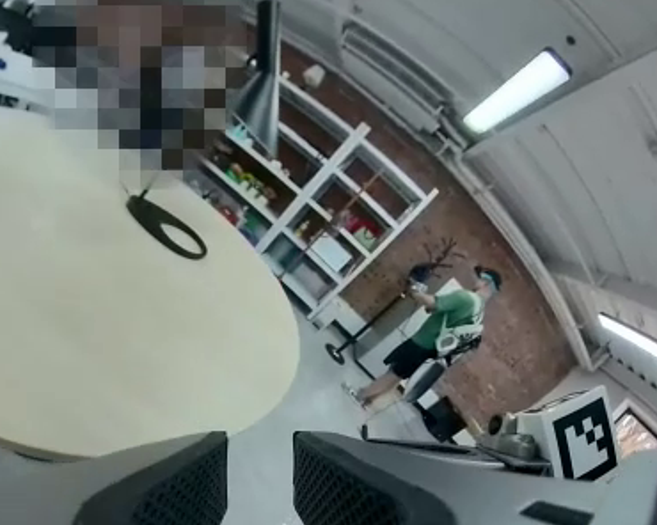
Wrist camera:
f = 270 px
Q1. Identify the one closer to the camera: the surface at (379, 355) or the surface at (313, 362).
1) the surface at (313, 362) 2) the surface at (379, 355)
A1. 1

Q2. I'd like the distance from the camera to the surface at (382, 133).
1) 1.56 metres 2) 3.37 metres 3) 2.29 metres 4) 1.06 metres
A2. 2

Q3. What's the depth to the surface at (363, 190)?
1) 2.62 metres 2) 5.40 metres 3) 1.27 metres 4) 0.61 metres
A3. 1

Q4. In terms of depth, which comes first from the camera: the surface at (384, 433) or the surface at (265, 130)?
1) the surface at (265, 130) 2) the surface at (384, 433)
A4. 1

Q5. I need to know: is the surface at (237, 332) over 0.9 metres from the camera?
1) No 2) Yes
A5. 1

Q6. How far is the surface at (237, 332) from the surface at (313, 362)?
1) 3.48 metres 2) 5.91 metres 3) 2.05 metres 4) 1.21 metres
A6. 3

